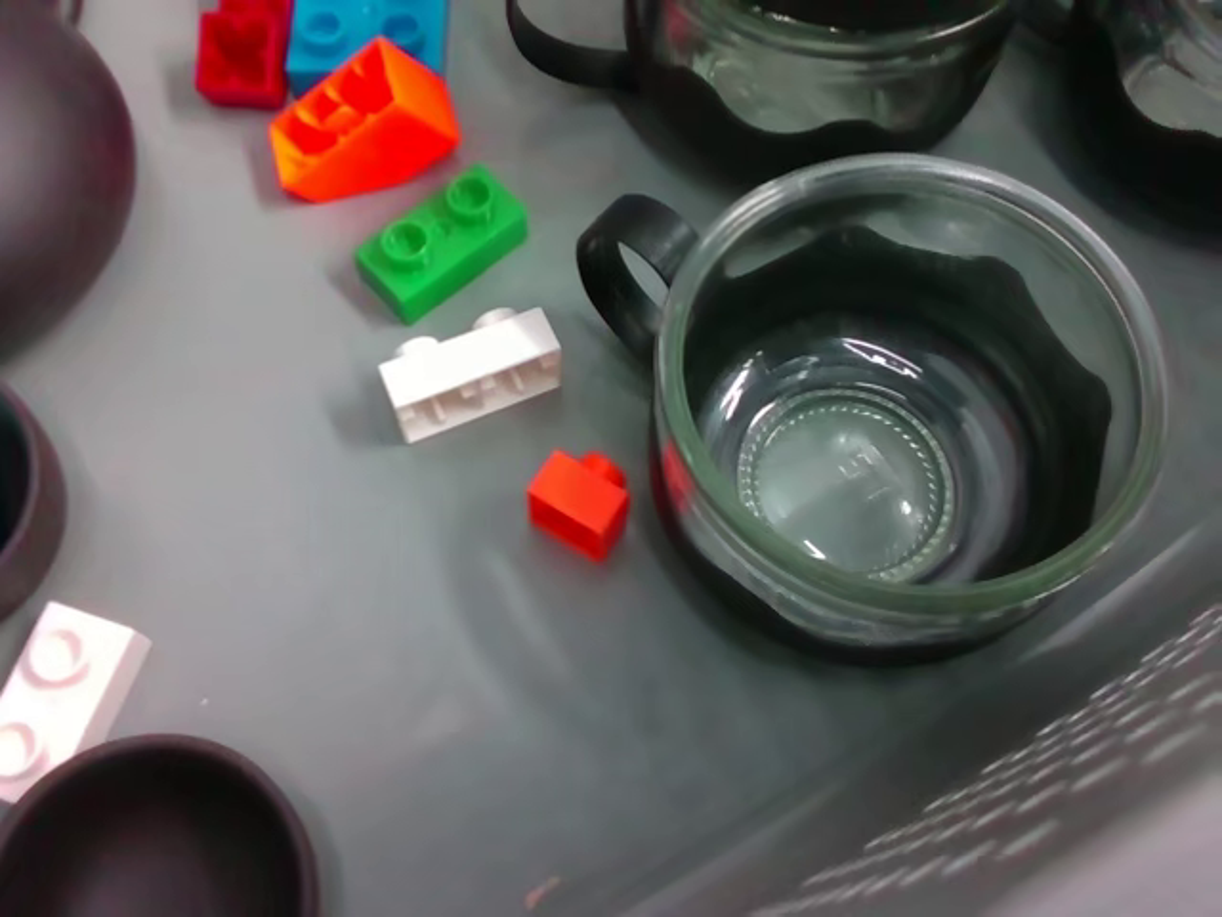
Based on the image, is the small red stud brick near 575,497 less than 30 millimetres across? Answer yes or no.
yes

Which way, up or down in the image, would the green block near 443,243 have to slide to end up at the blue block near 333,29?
up

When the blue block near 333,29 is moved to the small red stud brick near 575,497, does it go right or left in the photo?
right

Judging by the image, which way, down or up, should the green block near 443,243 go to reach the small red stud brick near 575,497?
down

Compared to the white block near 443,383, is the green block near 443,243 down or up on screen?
up

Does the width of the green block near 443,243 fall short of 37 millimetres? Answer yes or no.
yes

